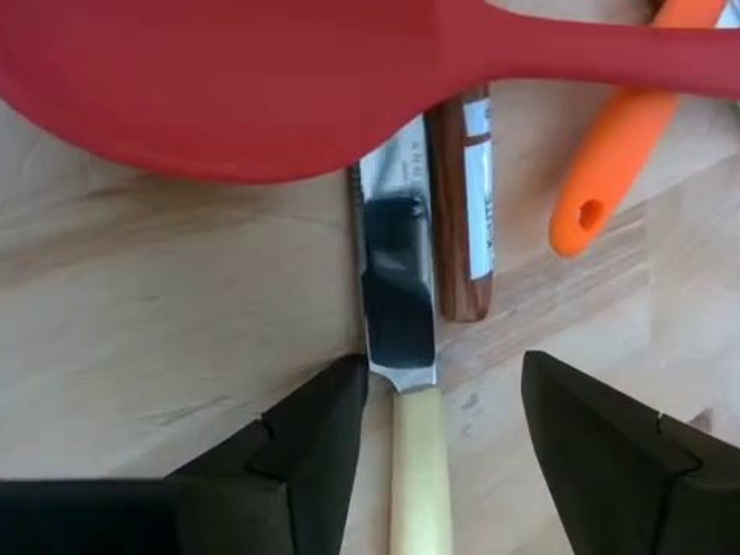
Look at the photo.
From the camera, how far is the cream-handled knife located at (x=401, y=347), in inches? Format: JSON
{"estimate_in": 3.3}
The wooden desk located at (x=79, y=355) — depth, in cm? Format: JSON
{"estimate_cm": 7.3}
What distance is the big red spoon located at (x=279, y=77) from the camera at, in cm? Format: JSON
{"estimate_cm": 6.6}
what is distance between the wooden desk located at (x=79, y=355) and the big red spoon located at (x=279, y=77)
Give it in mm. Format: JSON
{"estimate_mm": 48}
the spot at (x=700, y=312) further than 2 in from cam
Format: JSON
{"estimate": true}
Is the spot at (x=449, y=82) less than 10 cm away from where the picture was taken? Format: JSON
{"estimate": true}
